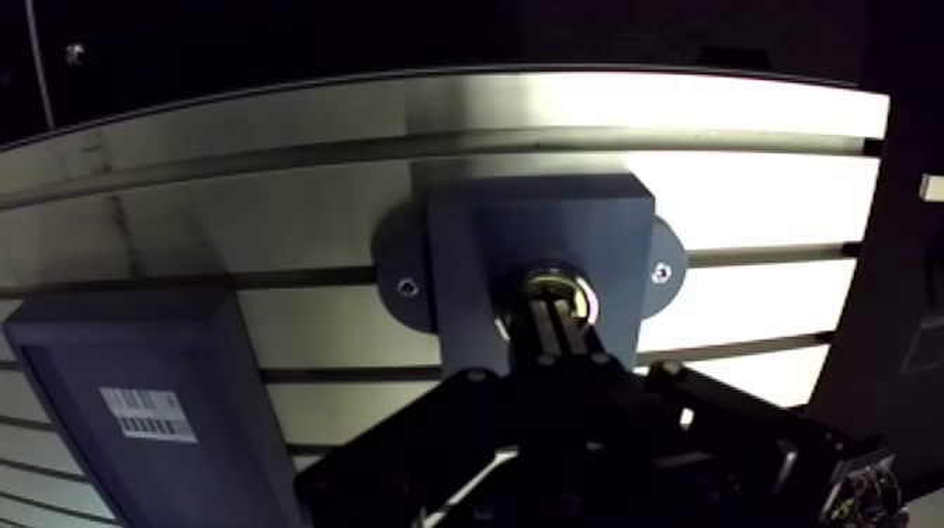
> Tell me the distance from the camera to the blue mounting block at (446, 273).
17.8 cm.
